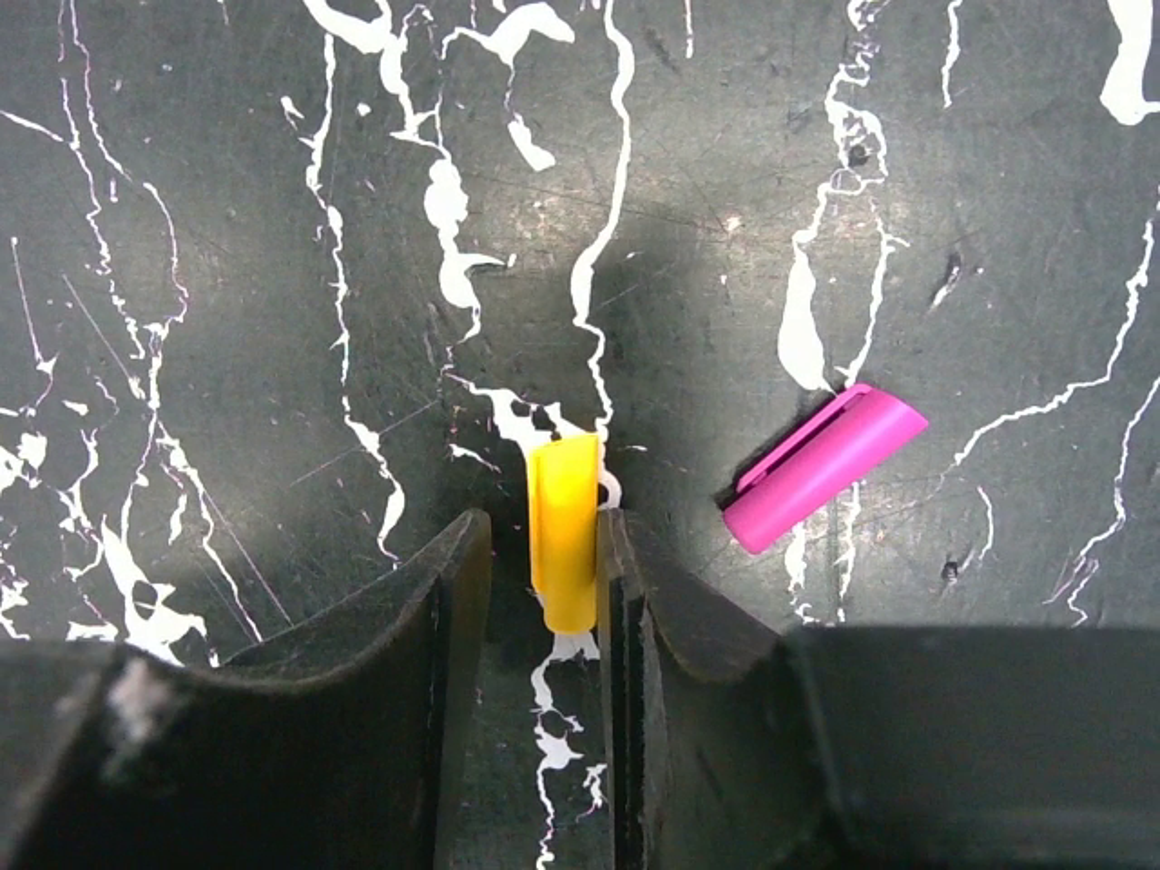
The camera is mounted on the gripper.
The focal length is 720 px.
> how long the magenta cap located at (863, 425) in real life
4.0 cm
> How far are the magenta cap located at (863, 425) and the yellow cap located at (562, 466) from each other?
5.8 cm
> How far does the magenta cap located at (863, 425) lie from the point of view of this shot?
13.4 cm
> To grasp the magenta cap located at (863, 425), what opening width is needed?
1.4 cm
